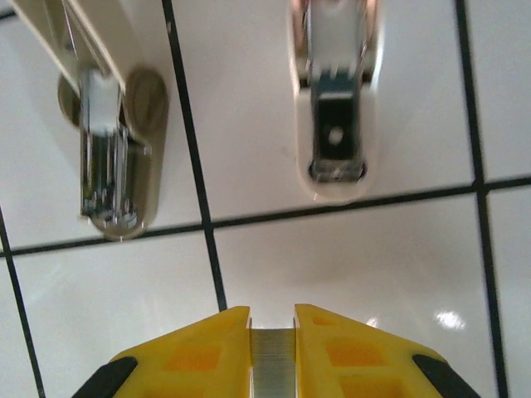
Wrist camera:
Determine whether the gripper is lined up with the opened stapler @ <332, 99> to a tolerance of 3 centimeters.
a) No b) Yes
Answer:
a) No
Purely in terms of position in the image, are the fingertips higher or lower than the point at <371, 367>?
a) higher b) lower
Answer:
a) higher
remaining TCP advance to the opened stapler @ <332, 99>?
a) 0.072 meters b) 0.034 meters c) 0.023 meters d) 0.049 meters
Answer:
b) 0.034 meters
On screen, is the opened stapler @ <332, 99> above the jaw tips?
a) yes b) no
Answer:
a) yes
